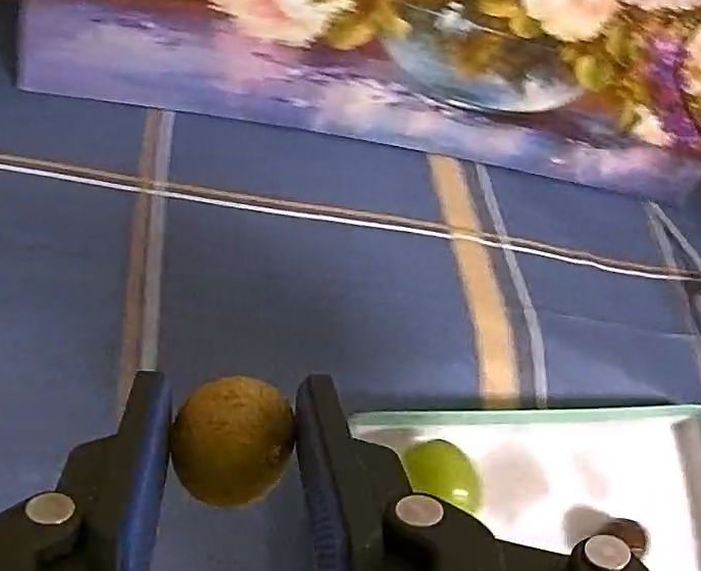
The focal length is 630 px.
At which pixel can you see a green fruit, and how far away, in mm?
(446,472), 296 mm

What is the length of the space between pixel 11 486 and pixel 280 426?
0.200 meters

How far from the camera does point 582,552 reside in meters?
0.079

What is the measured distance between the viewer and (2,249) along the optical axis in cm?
29.4

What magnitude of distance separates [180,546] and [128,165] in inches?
8.63

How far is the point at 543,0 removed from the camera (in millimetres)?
378

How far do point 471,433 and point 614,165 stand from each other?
0.289 meters

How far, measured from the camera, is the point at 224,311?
1.081ft

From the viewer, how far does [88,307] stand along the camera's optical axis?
29.9 cm

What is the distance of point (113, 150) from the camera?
353 mm

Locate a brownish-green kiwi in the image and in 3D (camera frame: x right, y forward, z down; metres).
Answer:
(232, 441), at (-0.020, 0.109, 0.028)

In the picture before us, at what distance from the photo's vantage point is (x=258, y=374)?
0.319 m

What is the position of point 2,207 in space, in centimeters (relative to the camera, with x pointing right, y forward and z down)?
(-19.0, 30.5, -4.1)

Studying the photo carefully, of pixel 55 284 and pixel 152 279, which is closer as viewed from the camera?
pixel 55 284

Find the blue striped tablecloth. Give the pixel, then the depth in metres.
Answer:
(12, 242), 0.298 metres

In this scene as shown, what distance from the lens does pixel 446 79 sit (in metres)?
0.412

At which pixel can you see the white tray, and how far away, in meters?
[624, 487], 0.376 meters

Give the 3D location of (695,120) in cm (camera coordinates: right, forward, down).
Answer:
(31.3, 48.4, -13.3)

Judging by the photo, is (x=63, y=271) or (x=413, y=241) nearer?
(x=63, y=271)

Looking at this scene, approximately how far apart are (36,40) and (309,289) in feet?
0.745

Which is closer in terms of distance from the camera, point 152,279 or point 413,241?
point 152,279
